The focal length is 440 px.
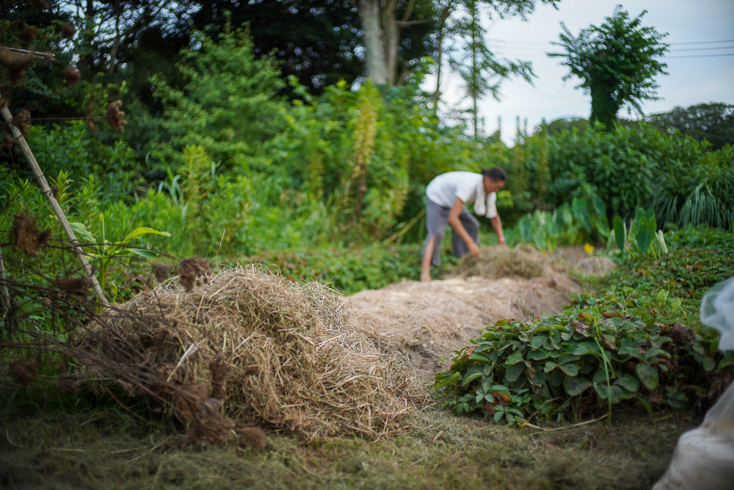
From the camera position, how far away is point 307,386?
2.13m

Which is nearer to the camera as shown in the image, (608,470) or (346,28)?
(608,470)

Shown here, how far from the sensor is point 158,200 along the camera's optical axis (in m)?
4.64

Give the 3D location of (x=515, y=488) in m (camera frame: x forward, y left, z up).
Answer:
(1.61, -0.55, -0.90)

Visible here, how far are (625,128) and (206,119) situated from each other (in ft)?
23.2

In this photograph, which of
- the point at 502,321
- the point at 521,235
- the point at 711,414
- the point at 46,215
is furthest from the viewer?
the point at 521,235

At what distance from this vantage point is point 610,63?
571cm

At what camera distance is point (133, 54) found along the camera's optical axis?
7.73 meters

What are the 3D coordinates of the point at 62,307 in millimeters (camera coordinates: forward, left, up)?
(2131, 1482, -304)

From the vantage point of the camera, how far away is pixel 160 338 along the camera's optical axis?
196cm

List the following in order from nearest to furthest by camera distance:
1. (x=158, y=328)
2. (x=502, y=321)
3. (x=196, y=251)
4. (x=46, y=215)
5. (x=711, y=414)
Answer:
(x=711, y=414) → (x=158, y=328) → (x=502, y=321) → (x=46, y=215) → (x=196, y=251)

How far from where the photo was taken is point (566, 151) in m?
8.53

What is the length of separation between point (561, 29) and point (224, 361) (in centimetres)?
653

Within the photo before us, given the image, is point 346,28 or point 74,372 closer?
point 74,372

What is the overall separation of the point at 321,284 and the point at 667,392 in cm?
184

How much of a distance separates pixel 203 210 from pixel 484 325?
2.91m

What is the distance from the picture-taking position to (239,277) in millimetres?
2268

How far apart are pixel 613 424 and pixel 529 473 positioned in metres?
0.60

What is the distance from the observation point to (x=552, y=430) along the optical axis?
6.61 ft

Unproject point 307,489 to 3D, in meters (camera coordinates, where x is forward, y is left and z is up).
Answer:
(1.61, 0.22, -0.90)

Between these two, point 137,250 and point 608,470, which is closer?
point 608,470

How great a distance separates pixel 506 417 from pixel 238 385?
1.29 m

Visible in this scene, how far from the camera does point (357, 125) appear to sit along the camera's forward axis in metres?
6.55
